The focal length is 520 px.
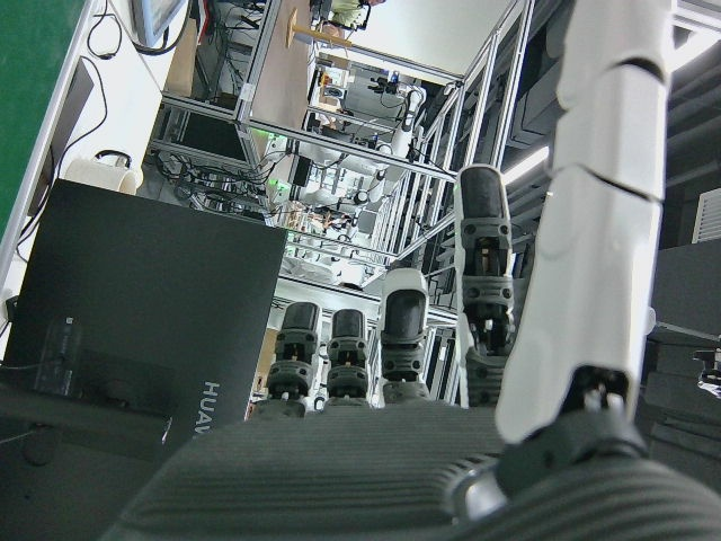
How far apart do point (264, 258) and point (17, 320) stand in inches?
12.60

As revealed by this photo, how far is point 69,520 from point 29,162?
0.540m

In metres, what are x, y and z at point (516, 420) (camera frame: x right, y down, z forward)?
(0.023, 0.022, 0.079)

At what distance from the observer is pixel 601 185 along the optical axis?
7.6 cm

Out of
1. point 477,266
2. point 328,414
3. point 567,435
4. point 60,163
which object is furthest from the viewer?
point 60,163

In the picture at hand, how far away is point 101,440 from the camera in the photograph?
2.163 feet

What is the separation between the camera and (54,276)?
2.187 feet

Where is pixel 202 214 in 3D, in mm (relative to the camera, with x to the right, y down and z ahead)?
(-209, -77, 683)

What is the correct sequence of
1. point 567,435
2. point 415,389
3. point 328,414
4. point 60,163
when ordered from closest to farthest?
1. point 567,435
2. point 328,414
3. point 415,389
4. point 60,163

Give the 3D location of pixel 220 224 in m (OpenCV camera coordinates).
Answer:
(-0.186, -0.064, 0.683)

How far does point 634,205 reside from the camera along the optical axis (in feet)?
0.246

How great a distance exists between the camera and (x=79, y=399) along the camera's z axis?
23.40 inches

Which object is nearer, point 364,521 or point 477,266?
point 364,521

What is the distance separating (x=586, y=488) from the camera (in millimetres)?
60

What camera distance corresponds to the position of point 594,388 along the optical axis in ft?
0.236

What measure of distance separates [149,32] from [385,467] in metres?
1.165

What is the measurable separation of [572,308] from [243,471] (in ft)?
0.178

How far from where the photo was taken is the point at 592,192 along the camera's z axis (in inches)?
3.02

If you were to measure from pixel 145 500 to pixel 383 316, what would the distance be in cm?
14.8

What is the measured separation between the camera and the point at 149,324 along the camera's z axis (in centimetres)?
66.8

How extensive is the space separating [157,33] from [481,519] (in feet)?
3.970

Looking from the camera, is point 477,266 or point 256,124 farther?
point 256,124

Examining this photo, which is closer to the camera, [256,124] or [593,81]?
[593,81]
